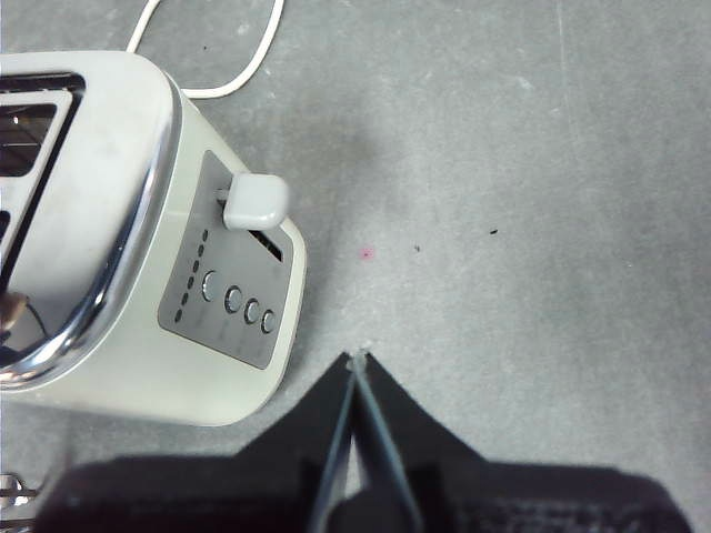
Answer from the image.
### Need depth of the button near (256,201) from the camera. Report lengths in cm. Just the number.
23.4

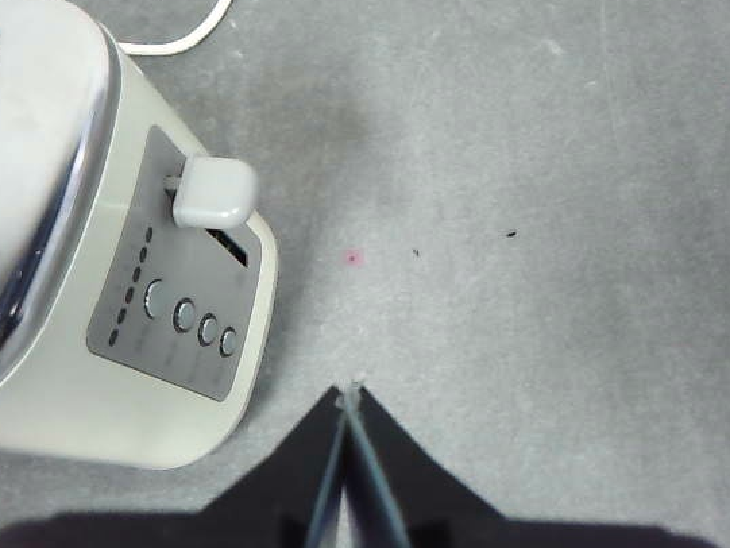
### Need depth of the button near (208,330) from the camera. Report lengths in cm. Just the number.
26.0

